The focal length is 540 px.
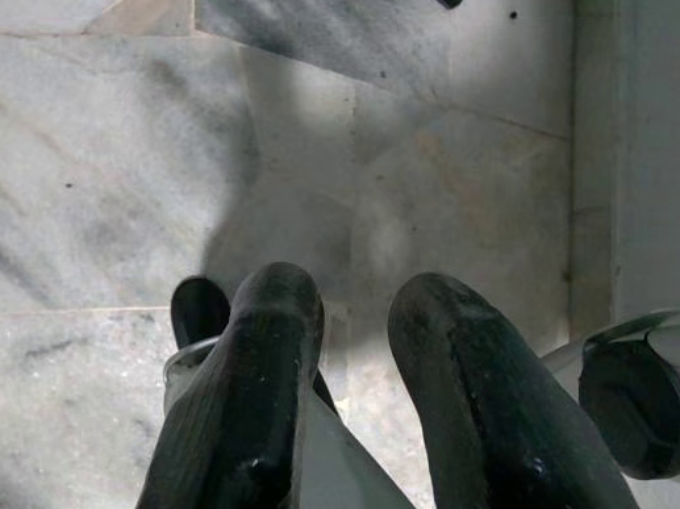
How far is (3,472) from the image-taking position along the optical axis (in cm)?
57.4

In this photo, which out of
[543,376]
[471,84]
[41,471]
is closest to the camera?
[543,376]

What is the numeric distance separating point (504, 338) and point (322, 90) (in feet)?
1.985

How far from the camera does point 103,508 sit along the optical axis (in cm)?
59.1

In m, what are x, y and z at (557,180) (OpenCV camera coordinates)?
(0.280, -0.096, 0.698)

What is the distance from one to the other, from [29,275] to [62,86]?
21.7cm

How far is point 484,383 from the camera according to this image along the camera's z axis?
66mm

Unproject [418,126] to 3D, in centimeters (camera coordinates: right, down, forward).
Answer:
(9.7, -15.8, 66.2)

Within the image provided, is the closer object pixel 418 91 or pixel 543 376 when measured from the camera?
pixel 543 376

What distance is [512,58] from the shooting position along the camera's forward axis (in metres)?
0.687

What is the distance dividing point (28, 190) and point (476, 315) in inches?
24.60

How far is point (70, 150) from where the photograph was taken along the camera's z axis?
0.584 m

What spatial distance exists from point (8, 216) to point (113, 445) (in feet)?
0.928

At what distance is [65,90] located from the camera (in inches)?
22.99

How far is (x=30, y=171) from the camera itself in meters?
0.577

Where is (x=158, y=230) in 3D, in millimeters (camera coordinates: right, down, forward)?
(-208, -27, 600)

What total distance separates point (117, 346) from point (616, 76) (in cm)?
65.6

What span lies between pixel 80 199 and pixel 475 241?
0.473 metres

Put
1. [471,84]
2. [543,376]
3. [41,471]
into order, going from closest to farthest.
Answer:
[543,376]
[41,471]
[471,84]

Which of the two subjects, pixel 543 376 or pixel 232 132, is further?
pixel 232 132

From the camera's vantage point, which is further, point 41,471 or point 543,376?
point 41,471

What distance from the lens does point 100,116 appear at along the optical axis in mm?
590

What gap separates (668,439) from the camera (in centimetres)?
29.5
